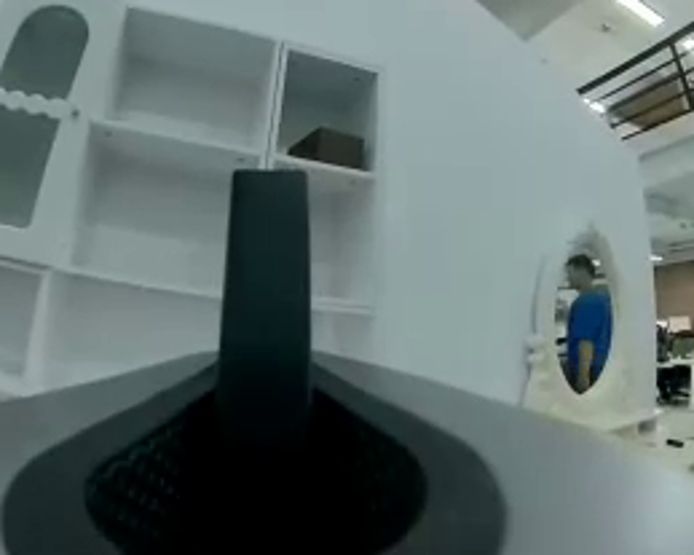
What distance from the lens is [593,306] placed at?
1.72 metres

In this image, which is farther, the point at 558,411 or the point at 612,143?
the point at 612,143

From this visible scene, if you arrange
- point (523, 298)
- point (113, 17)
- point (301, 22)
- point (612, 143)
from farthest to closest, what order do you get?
1. point (612, 143)
2. point (523, 298)
3. point (301, 22)
4. point (113, 17)

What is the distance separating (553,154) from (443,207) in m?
0.73

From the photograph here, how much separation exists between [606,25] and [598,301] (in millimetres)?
4324

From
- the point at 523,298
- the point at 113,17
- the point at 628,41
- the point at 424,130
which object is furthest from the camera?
the point at 628,41

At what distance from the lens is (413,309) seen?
1.34m

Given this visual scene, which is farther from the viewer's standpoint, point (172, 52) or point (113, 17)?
point (172, 52)

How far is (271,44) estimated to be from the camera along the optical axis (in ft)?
3.00

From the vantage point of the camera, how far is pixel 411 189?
4.433ft

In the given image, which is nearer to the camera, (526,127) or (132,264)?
(132,264)

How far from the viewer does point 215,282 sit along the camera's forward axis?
1.08 m

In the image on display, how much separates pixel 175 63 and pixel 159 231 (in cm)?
50.4

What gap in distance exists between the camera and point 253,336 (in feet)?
0.28

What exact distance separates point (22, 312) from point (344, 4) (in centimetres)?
144.7

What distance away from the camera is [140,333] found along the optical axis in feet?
3.28

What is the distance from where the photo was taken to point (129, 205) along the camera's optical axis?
3.225 feet

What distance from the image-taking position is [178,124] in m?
1.03

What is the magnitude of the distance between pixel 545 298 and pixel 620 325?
0.57m

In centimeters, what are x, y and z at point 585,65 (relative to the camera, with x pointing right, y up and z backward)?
(288.5, 224.6, -405.2)

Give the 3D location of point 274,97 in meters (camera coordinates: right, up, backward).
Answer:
(-0.170, 0.433, -0.905)

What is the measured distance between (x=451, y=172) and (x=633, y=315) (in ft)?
4.09

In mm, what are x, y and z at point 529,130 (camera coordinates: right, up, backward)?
(818, 600, -1658)
